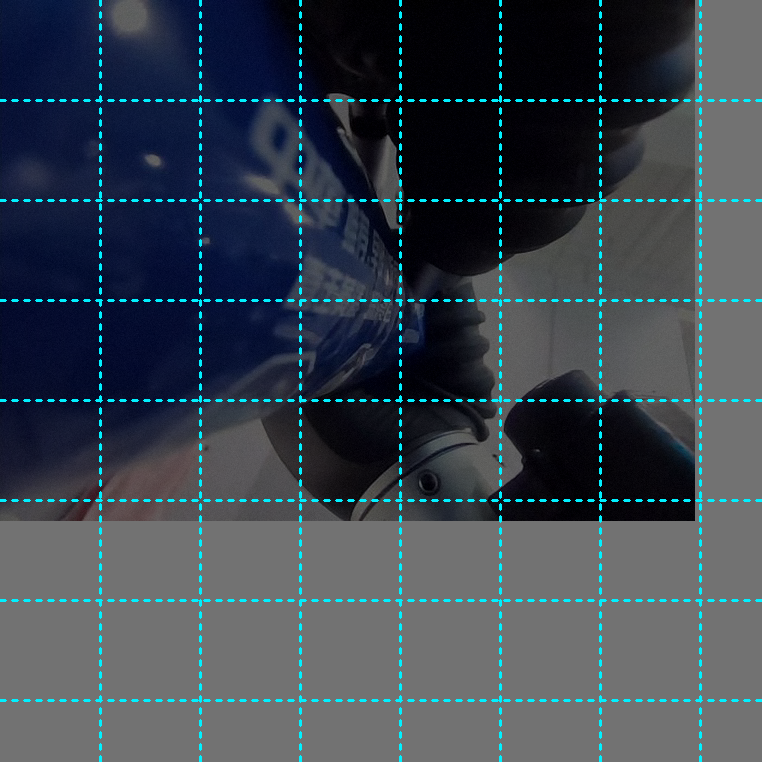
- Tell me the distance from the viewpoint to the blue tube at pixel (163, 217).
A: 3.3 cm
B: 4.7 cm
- B
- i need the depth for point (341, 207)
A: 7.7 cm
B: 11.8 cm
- A
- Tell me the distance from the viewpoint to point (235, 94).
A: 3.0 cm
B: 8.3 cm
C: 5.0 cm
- C
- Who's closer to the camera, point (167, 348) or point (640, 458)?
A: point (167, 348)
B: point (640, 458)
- A
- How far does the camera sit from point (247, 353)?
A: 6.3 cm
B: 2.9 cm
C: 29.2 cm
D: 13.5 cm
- A
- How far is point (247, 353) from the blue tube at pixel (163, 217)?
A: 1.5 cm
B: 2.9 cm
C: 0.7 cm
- B
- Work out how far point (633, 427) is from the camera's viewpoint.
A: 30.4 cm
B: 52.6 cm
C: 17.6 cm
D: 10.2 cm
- D
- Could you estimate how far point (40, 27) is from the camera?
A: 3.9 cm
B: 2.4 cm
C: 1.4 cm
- A
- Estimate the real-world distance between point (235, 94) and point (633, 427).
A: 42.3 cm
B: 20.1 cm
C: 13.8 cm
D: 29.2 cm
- C
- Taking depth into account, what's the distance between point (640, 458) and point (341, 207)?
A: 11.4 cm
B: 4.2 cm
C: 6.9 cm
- A
